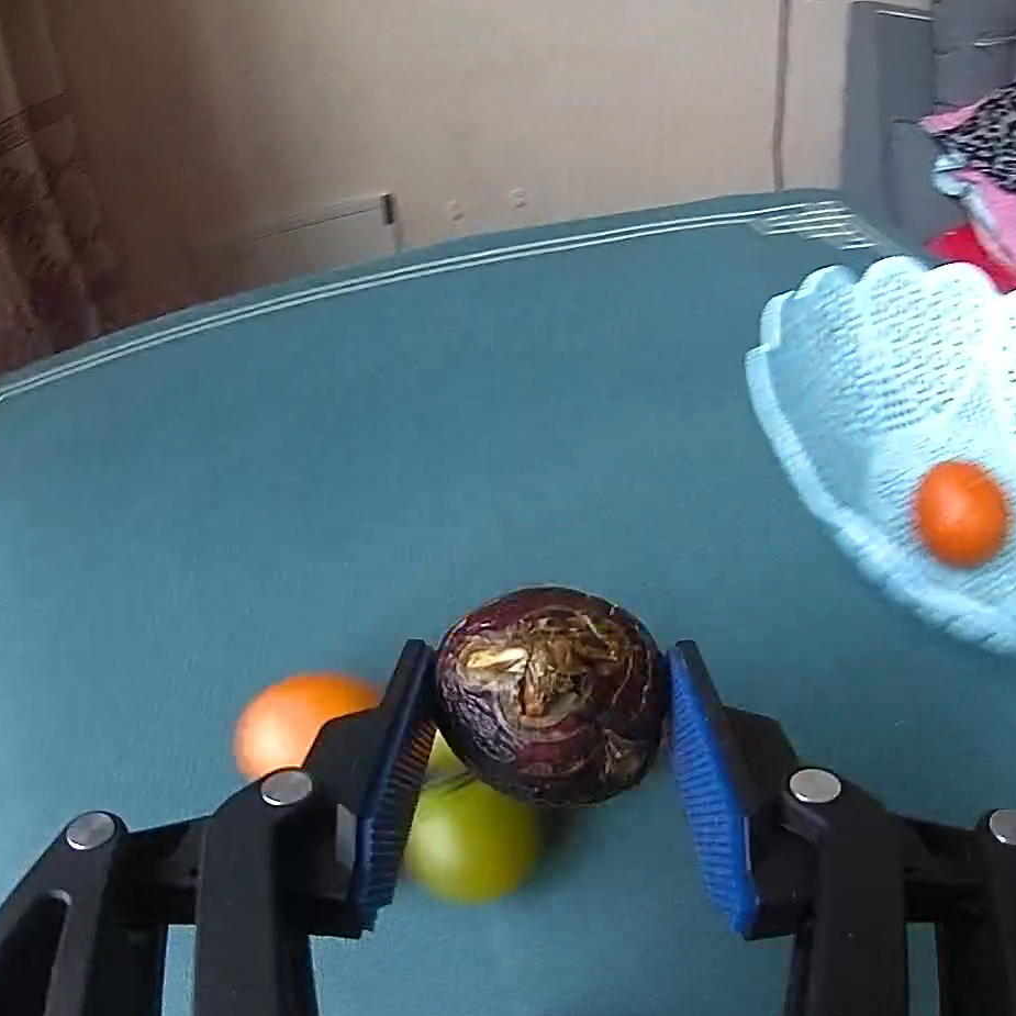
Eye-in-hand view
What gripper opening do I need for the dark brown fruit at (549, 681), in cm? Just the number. 3.7
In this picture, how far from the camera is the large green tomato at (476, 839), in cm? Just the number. 14.7
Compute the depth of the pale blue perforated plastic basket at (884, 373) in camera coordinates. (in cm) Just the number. 27.8
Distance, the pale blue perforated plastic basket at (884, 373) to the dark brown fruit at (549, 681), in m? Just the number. 0.251
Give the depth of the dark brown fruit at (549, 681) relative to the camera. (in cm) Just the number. 9.8
